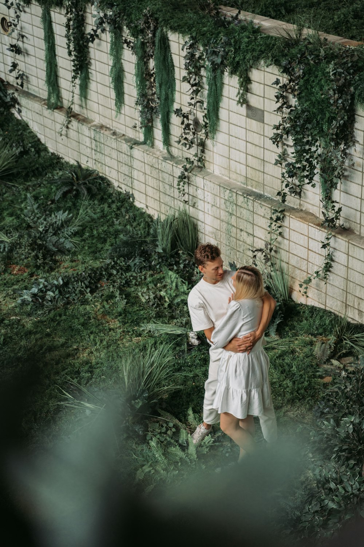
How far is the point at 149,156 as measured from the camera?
8.21 m

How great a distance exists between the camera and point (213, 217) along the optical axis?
7.54m

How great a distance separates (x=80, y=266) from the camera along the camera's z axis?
7.88 meters

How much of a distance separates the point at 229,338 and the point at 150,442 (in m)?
1.13

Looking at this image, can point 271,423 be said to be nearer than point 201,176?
Yes

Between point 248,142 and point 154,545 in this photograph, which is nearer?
point 154,545

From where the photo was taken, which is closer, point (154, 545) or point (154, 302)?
point (154, 545)

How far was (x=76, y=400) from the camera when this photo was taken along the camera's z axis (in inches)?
224

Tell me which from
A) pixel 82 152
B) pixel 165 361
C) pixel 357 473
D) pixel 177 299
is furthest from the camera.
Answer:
pixel 82 152

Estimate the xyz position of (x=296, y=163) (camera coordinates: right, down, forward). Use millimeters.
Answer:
(1068, -1028, 6137)

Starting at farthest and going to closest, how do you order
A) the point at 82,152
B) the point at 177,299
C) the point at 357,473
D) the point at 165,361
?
the point at 82,152
the point at 177,299
the point at 165,361
the point at 357,473

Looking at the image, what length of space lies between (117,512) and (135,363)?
55.4 inches

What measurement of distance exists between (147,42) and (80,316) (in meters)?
3.31

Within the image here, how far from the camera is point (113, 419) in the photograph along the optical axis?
5.37 meters

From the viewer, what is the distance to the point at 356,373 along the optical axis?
5.08m

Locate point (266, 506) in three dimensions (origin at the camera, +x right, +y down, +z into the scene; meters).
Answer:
(0.59, 1.63, 4.59)

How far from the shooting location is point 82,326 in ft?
22.4

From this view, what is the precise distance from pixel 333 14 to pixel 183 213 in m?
3.19

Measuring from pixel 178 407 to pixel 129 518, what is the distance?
122cm

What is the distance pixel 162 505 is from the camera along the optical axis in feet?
15.7

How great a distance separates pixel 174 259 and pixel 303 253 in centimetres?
177

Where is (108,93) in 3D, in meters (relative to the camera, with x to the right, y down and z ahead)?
(-0.97, -2.38, 8.71)

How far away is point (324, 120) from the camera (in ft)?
19.1
